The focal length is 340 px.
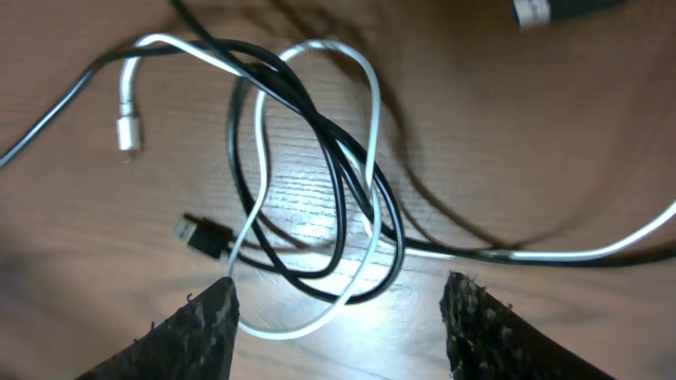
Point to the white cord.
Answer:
(376,116)

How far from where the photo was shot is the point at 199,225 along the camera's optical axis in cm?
20.9

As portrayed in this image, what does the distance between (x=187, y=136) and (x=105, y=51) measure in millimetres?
61

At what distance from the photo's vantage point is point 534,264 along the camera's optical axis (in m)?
0.187

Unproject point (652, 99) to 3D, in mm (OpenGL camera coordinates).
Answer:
(143, 40, -153)

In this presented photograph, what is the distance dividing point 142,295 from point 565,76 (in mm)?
282

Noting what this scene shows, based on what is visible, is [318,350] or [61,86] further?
[318,350]

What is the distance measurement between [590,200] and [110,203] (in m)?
0.274

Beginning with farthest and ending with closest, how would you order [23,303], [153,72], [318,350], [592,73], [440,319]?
[23,303] → [318,350] → [440,319] → [153,72] → [592,73]

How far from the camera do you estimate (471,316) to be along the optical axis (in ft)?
0.268

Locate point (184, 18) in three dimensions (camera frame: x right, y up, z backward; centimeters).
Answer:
(-7.3, 8.3, -16.6)

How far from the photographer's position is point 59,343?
0.266 m

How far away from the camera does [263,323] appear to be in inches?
9.02

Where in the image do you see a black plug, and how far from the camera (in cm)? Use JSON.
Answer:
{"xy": [201, 232], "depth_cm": 20.5}

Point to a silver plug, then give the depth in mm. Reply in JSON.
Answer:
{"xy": [126, 133], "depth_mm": 193}

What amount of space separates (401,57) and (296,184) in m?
0.085

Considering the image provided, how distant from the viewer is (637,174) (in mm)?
164

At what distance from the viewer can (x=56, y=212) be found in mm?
223

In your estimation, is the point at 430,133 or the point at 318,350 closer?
the point at 430,133

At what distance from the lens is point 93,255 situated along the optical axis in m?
0.231
